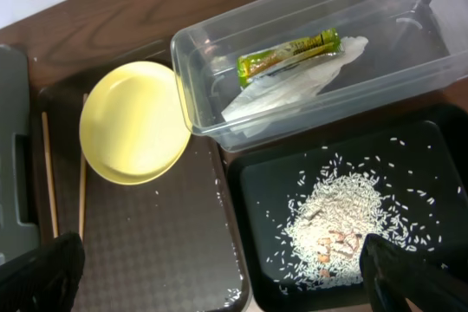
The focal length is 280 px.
* **side shift to align with the black tray near x=449, y=165:** Right 265 mm.
* **tool tip to the black tray near x=449, y=165 along axis:** 218 mm.
